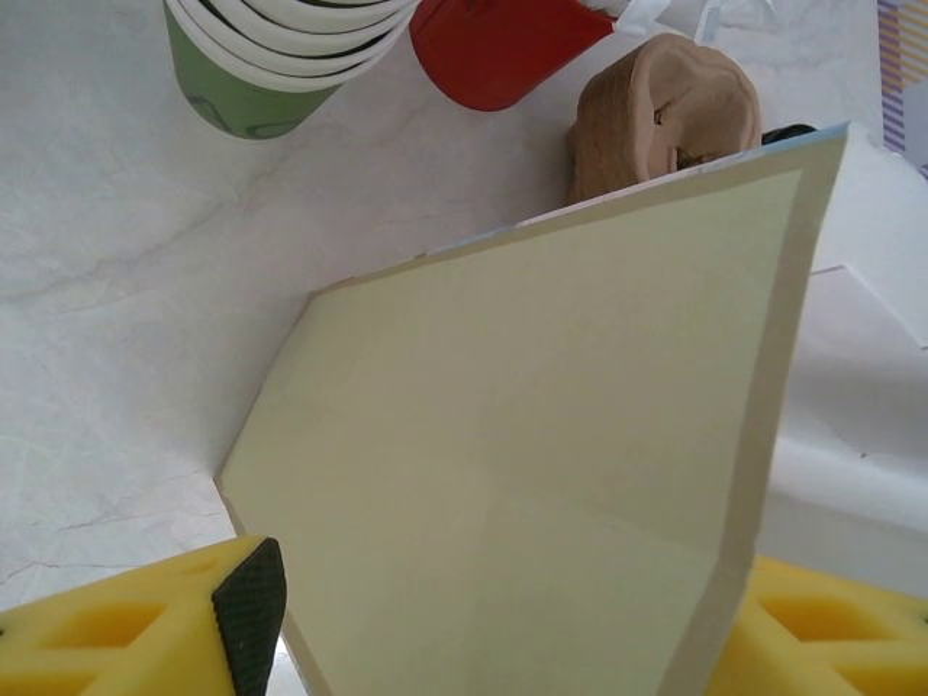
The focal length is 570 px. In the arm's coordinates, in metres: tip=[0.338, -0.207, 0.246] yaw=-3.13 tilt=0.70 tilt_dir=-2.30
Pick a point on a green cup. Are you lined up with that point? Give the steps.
Green cup: at (250, 102)
Spot straight below the gripper: (460, 565)
Offset right in the image ≈ -0.009 m
Offset up in the image ≈ 0.138 m
Image right, in the arm's axes = (cos(yaw), sin(yaw)) = (cos(-3.13), sin(-3.13)) = (-1.000, -0.012)
Image up, in the arm's axes = (-sin(yaw), cos(yaw)) = (0.012, -1.000)
Move = offset right × image right + offset up × image up = -0.009 × (-1.000, -0.012) + 0.138 × (0.012, -1.000) = (0.011, -0.138) m
Target = tip + move = (0.338, -0.207) + (0.011, -0.138) = (0.349, -0.345) m
Length of the move = √(0.011² + (-0.138)²) = 0.138 m
Lined up (within 0.02 m)? 0.138 ≥ 0.02, so no
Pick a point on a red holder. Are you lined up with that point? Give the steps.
Red holder: at (487, 51)
Spot straight below the gripper: (460, 565)
Offset right in the image ≈ 0.110 m
Offset up in the image ≈ 0.198 m
Image right, in the arm's axes = (cos(yaw), sin(yaw)) = (cos(-3.13), sin(-3.13)) = (-1.000, -0.012)
Image up, in the arm's axes = (-sin(yaw), cos(yaw)) = (0.012, -1.000)
Move = offset right × image right + offset up × image up = 0.110 × (-1.000, -0.012) + 0.198 × (0.012, -1.000) = (-0.108, -0.199) m
Target = tip + move = (0.338, -0.207) + (-0.108, -0.199) = (0.230, -0.406) m
Length of the move = √((-0.108)² + (-0.199)²) = 0.226 m
Lined up (within 0.02 m)? 0.226 ≥ 0.02, so no
